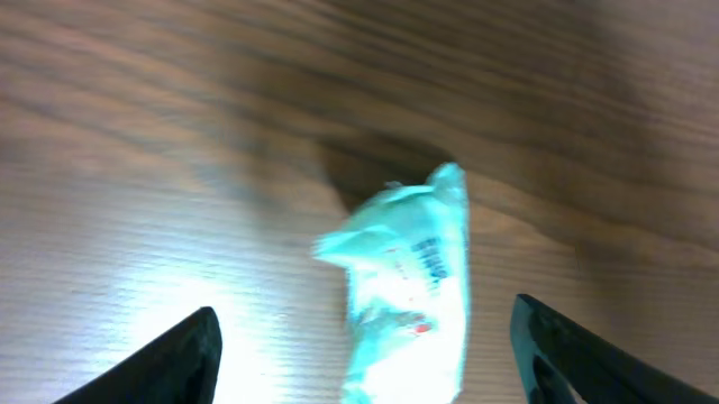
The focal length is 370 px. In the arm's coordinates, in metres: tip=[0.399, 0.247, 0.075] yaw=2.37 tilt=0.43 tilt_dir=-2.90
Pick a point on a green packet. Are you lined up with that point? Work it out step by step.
Green packet: pixel (398, 246)
Going straight down, the gripper lands at: (315, 261)
Gap right in the image ~ 0.025 m
Gap up in the image ~ 0.015 m
Image right, in the arm's axes = (cos(yaw), sin(yaw)) = (cos(2.37), sin(2.37)) = (-0.717, 0.697)
Image up, in the arm's axes = (-sin(yaw), cos(yaw)) = (-0.697, -0.717)
Move = gap right * image right + gap up * image up = 0.025 * (-0.717, 0.697) + 0.015 * (-0.697, -0.717) = (-0.028, 0.007) m
New position = tip + move = (0.399, 0.247) + (-0.028, 0.007) = (0.371, 0.254) m
Length of the move = sqrt((-0.028)**2 + 0.007**2) = 0.029 m
Lined up (within 0.02 m)? 0.029 >= 0.02, so no
